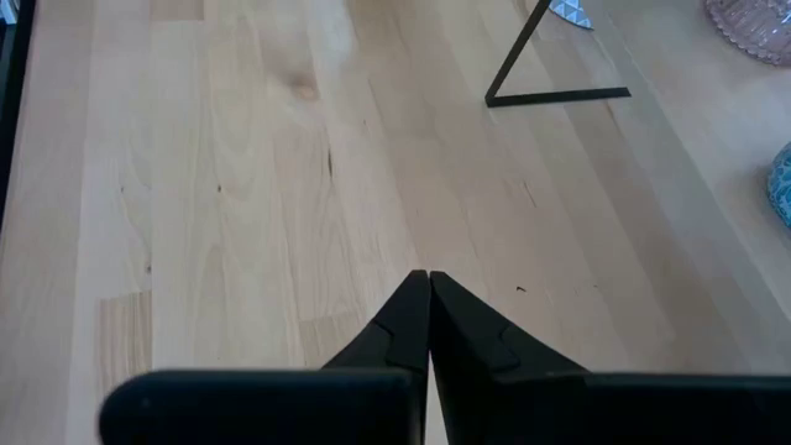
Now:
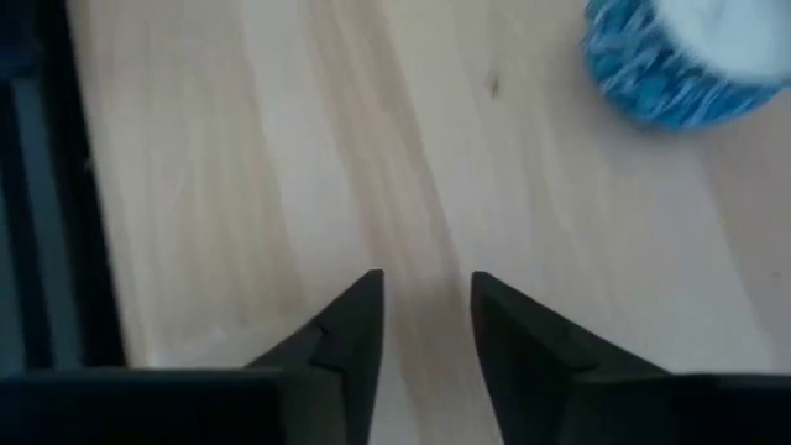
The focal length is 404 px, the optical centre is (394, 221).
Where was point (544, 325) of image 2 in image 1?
on the gripper
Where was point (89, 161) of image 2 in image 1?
out of view
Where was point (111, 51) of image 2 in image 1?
out of view
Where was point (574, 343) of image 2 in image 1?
on the gripper
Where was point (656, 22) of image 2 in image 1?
out of view
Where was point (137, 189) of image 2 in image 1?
out of view
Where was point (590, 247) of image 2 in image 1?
out of view
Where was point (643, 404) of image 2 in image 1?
on the gripper
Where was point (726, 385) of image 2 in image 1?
on the gripper
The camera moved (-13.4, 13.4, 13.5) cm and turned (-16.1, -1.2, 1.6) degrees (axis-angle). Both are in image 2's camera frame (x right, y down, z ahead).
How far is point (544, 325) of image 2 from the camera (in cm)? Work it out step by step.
Same point in image 1: it moves with the camera, so can't triangulate
Estimated depth ≈ 7.4 cm
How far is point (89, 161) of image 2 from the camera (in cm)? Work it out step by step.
Same point in image 1: out of view, so can't triangulate
Estimated depth ≈ 11.9 cm
